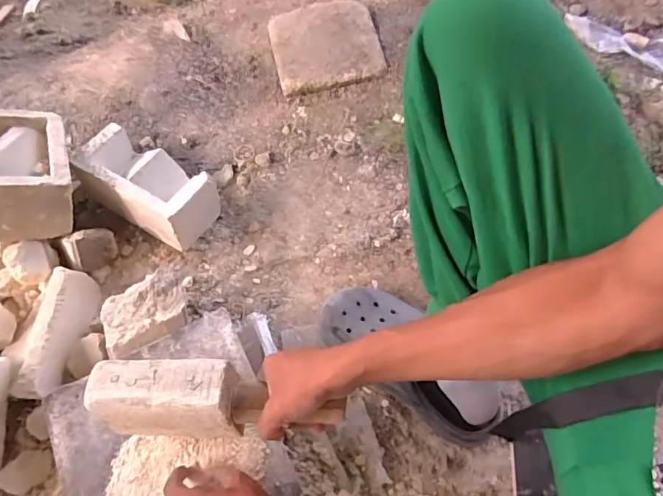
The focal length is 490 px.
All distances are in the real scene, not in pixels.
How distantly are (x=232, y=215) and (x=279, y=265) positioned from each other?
125 millimetres

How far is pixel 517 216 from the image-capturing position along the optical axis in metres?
0.41

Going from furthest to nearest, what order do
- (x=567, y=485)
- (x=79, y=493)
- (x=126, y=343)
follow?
(x=126, y=343) → (x=79, y=493) → (x=567, y=485)

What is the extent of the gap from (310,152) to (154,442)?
1.702 feet

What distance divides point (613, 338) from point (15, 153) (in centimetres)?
76.7

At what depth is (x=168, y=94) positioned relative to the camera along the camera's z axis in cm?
92.9

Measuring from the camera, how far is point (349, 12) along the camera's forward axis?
0.94 m

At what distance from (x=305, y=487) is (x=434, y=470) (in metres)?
0.17

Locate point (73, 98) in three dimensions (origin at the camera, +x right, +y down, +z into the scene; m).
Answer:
(-0.477, -0.277, 0.914)

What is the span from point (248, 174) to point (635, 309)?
2.078 ft

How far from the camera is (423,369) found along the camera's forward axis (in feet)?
1.39

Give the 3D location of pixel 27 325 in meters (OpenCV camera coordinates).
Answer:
(-0.428, 0.108, 0.698)

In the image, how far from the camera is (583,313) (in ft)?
1.18

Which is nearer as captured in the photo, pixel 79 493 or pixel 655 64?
pixel 79 493

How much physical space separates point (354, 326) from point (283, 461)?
183mm

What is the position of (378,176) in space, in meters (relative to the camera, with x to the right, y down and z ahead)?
(0.081, -0.122, 0.846)

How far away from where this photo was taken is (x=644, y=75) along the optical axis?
94.0 cm

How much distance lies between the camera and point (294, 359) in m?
0.48

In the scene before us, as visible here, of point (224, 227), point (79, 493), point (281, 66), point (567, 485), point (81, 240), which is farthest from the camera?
point (281, 66)

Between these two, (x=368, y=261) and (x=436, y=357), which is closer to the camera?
(x=436, y=357)

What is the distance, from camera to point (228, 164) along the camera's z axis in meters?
0.84

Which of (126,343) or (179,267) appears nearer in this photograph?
(126,343)

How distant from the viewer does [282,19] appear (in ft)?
3.09
